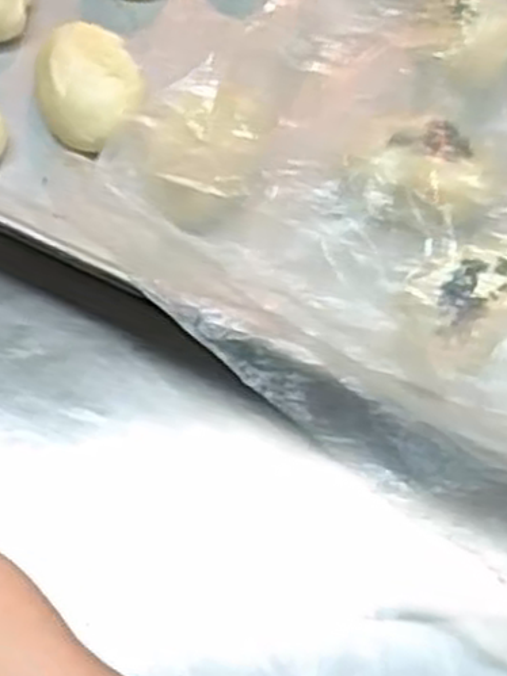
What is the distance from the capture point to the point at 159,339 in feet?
1.77

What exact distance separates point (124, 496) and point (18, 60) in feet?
0.94

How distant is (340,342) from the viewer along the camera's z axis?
1.475 feet

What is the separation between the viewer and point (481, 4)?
591 millimetres

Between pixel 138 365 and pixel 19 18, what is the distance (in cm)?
25.2

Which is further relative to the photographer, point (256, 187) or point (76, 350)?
point (76, 350)

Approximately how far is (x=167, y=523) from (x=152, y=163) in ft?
0.60

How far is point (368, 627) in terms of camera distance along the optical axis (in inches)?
19.86

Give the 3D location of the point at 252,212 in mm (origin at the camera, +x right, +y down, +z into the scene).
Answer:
(0, -60, 479)

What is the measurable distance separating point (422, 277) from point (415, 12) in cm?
19.4

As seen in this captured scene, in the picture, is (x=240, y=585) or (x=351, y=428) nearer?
(x=351, y=428)

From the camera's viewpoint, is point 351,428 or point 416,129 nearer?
point 351,428

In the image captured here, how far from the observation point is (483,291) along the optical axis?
1.653 feet

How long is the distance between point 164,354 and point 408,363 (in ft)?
0.47

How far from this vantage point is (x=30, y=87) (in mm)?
612

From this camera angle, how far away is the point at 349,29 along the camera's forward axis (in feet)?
1.93

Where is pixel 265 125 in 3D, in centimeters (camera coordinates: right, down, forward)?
(0.6, -11.4, 53.2)

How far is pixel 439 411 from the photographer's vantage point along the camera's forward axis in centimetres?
44.3

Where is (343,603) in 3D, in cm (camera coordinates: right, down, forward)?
(4.5, 13.1, 50.9)

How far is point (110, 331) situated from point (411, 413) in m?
0.18

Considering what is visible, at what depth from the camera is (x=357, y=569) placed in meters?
0.51
